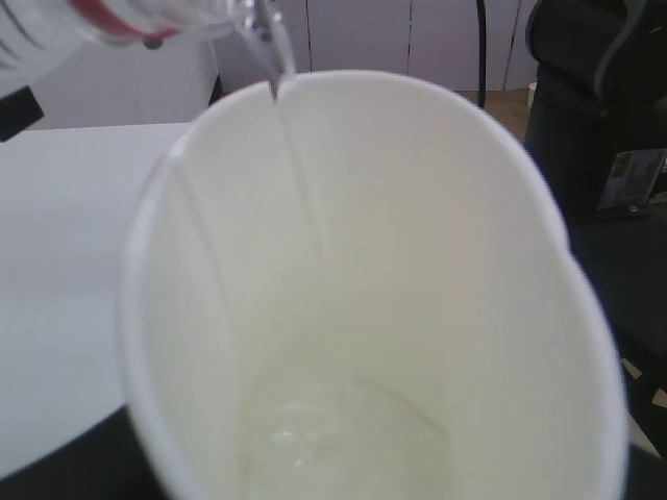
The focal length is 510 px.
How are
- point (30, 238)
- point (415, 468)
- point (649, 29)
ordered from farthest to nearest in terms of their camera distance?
point (30, 238)
point (649, 29)
point (415, 468)

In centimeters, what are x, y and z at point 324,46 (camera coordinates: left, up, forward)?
(3.9, 80.0, 220.1)

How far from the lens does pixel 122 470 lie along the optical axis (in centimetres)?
6.7

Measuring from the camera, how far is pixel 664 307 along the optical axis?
1.179 ft

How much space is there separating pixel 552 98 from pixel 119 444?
40.4cm

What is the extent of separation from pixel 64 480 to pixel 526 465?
0.062 metres

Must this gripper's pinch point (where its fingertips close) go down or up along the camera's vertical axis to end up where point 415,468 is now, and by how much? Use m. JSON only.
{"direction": "down", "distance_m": 0.037}

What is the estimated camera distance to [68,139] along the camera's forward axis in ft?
1.884

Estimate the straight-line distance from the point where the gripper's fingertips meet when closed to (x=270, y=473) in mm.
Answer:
61

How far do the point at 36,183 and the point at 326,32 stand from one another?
6.093 feet

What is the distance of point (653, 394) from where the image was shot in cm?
33.1

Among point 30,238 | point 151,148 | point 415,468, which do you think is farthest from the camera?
point 151,148

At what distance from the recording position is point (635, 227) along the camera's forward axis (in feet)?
1.393

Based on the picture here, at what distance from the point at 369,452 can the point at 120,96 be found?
1294 mm

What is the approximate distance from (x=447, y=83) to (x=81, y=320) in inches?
87.62

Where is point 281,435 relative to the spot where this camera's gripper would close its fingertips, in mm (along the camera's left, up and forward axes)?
(20, -31, 48)

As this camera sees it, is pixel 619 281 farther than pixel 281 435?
Yes

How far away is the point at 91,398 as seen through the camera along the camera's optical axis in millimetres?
325

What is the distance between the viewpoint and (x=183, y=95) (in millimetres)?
1741

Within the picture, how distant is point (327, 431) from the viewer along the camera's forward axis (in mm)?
169

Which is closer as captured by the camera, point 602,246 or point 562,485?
point 562,485

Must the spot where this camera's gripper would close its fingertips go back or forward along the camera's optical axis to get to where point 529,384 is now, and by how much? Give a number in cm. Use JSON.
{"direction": "back", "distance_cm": 3.2}

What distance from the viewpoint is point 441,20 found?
7.112ft

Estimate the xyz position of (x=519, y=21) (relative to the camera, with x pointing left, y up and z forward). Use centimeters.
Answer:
(-81.9, 93.6, 228.3)

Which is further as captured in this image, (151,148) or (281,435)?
(151,148)

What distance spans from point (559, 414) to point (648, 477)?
0.056 ft

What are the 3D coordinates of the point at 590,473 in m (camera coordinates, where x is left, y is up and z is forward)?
(-0.032, -0.030, 0.065)
